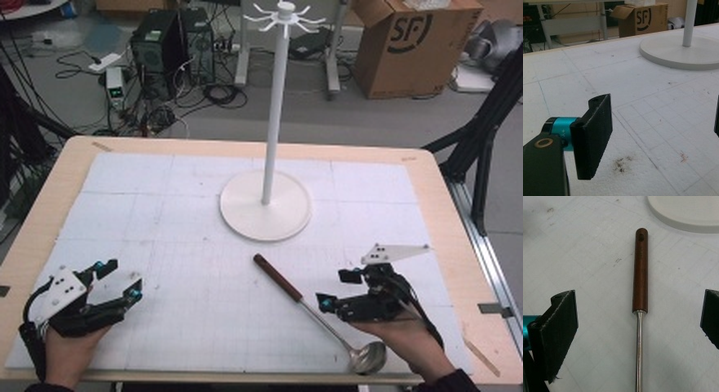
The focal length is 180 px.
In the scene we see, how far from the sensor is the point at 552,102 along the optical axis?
0.797 feet

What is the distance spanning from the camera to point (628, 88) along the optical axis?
260 mm

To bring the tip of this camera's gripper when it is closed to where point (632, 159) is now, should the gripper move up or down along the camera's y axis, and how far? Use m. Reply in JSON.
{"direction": "down", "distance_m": 0.049}

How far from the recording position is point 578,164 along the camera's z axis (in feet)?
0.249

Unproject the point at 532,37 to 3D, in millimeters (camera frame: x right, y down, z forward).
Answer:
(-1068, -744, 2320)

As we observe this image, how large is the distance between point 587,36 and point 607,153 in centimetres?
257.9

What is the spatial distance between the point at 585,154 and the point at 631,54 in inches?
12.70

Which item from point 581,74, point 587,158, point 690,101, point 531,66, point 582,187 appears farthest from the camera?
point 531,66

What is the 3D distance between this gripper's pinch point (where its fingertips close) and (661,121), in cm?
9.1

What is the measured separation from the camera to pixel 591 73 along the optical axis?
12.07 inches

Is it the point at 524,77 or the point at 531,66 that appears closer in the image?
the point at 524,77

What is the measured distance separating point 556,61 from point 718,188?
333 millimetres

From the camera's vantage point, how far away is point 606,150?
170 millimetres

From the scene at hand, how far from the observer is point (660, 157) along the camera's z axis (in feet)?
0.516

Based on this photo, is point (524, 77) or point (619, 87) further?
point (524, 77)

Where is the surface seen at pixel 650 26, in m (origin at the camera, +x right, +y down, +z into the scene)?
(0.317, -0.757, 1.839)

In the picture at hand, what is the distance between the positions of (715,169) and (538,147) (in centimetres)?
13.9

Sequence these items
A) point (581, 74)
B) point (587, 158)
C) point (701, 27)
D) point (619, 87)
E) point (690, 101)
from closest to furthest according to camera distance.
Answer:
point (587, 158)
point (690, 101)
point (619, 87)
point (581, 74)
point (701, 27)

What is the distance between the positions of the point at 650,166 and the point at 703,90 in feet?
0.493

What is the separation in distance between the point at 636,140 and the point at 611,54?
0.801 ft

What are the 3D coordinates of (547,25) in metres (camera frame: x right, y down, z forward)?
(-0.683, -0.686, 1.780)

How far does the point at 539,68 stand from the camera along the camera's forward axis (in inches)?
13.07

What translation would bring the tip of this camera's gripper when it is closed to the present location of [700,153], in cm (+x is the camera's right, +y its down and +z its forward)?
(4.7, 4.5, 4.7)

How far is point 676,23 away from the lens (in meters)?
2.572

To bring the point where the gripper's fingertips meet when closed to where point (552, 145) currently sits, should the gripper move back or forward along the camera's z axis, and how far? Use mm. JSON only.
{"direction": "back", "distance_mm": 43}

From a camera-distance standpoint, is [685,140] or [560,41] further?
[560,41]

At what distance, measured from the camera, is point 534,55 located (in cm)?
38.6
